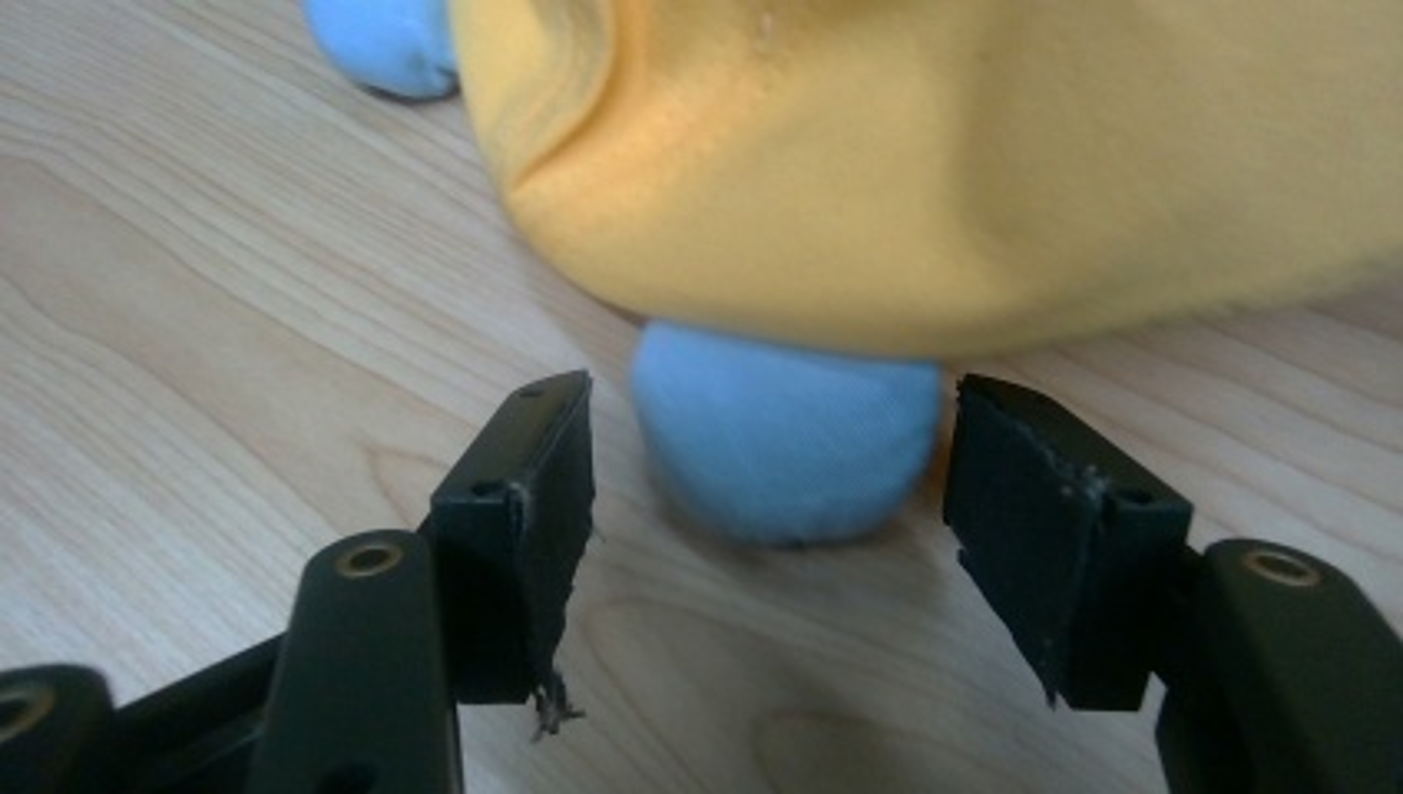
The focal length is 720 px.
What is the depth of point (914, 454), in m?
0.10
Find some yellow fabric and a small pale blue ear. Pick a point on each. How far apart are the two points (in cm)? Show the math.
Yellow fabric: pixel (888, 176), depth ≈ 8.9 cm
Small pale blue ear: pixel (785, 431), depth ≈ 9.8 cm
Difference in the image plane ≈ 3.4 cm
Depth difference = 9.8 − 8.9 = 0.9 cm
Distance = √(difference in the image plane² + depth difference²) = √(3.4² + 0.9²) = 3.5 cm
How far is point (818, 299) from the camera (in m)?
0.10
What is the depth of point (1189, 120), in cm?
6.7
